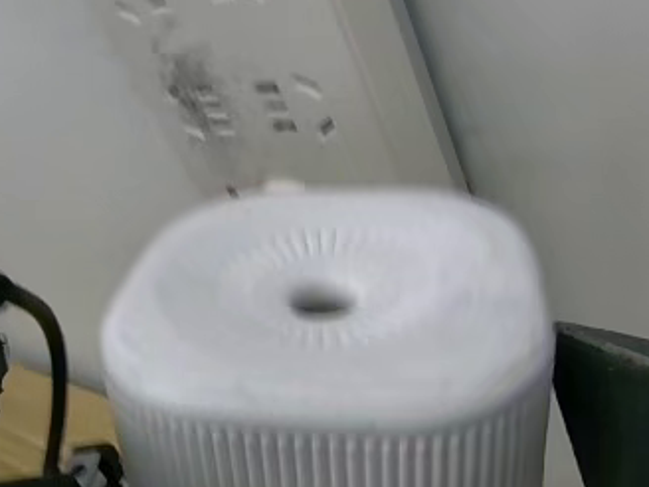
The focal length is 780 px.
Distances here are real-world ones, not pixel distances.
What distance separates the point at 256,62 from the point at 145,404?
5.64 inches

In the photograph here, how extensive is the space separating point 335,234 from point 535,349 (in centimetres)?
3.5

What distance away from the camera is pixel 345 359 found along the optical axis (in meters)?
0.089

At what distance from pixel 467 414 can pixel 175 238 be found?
0.052m

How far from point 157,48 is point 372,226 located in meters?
0.134

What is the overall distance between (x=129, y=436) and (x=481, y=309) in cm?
4.5

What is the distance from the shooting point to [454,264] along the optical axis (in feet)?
0.333

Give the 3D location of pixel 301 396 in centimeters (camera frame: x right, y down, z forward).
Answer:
(-0.3, 1.7, 8.4)

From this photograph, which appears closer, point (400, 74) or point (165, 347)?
point (165, 347)

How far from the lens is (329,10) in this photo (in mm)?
196

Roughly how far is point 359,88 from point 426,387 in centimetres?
13.5

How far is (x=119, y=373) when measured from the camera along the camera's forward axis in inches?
3.63

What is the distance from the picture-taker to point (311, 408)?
83 mm

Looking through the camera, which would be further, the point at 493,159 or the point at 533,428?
the point at 493,159

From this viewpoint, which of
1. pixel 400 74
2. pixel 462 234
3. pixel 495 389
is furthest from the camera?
pixel 400 74

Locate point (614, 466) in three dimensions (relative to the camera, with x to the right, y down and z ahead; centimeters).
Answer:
(3.3, 2.6, 9.4)

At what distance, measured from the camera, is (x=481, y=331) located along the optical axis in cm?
9.1

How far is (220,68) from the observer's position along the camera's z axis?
22.1 centimetres

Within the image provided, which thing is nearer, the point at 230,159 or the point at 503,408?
the point at 503,408

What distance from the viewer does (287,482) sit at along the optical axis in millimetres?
86

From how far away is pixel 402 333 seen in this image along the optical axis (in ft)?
0.301

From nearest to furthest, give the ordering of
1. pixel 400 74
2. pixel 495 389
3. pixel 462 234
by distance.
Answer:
pixel 495 389
pixel 462 234
pixel 400 74

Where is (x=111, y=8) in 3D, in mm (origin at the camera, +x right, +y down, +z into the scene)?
(-63, -69, 224)
